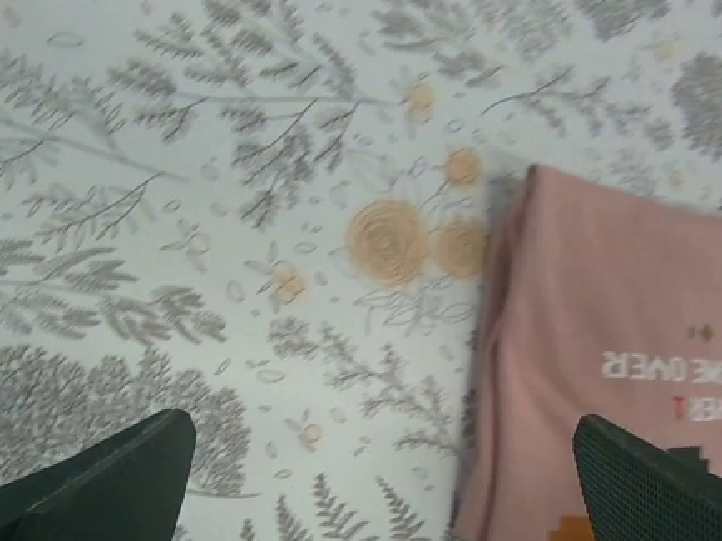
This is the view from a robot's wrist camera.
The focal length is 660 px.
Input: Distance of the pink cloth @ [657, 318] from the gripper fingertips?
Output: 23.4 cm.
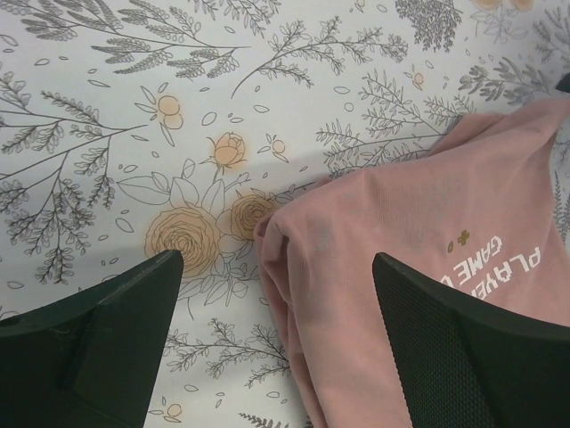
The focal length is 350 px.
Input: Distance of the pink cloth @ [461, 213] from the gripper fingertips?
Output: 14.1 cm.
